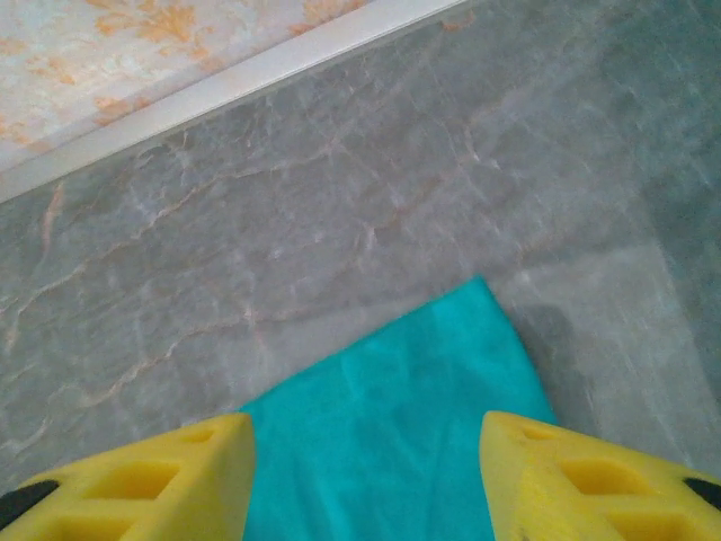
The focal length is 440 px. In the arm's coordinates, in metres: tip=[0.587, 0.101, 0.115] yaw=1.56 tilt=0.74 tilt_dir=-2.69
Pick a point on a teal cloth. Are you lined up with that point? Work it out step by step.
Teal cloth: pixel (366, 438)
Where the gripper would land, going straight down: (446, 398)
Gap right in the image ≈ -0.032 m
Gap up in the image ≈ -0.016 m
Image right, in the arm's axes = (cos(yaw), sin(yaw)) = (cos(1.56), sin(1.56)) = (0.011, 1.000)
Image up, in the arm's axes = (-sin(yaw), cos(yaw)) = (-1.000, 0.011)
Move = gap right × image right + gap up × image up = -0.032 × (0.011, 1.000) + (-0.016) × (-1.000, 0.011) = (0.016, -0.032) m
Target = tip + move = (0.587, 0.101) + (0.016, -0.032) = (0.603, 0.069) m
Distance to move = √(0.016² + (-0.032)²) = 0.036 m
Lined up (within 0.02 m)? 0.036 ≥ 0.02, so no
